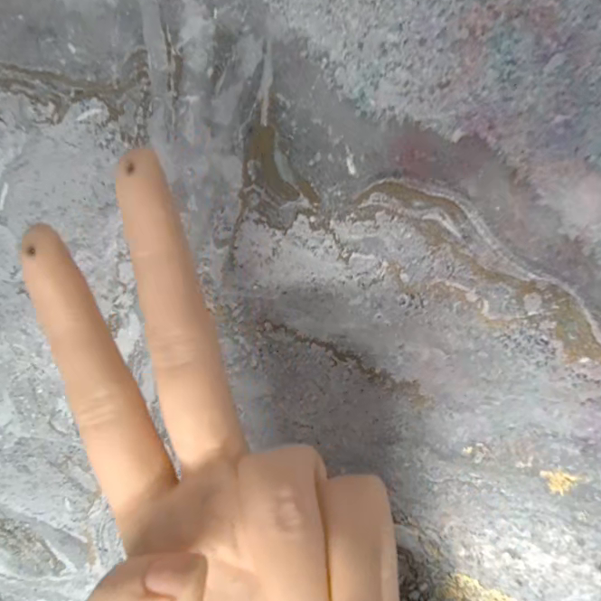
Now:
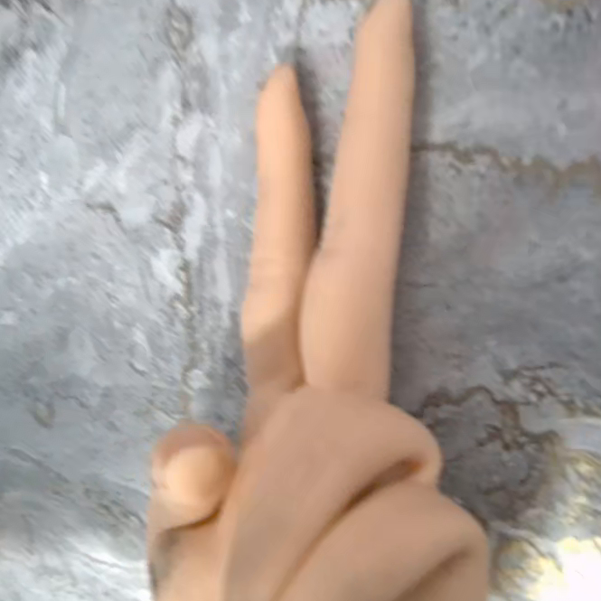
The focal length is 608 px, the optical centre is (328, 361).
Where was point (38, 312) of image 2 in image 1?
out of view
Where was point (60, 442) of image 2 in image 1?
out of view
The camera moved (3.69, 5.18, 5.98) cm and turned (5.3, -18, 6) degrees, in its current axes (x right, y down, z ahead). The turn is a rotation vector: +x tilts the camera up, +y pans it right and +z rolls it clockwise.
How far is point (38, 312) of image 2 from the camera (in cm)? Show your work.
Match in image 1: out of view, so can't triangulate
Depth ≈ 21.6 cm
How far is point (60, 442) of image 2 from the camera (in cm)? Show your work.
Match in image 1: out of view, so can't triangulate
Depth ≈ 22.1 cm
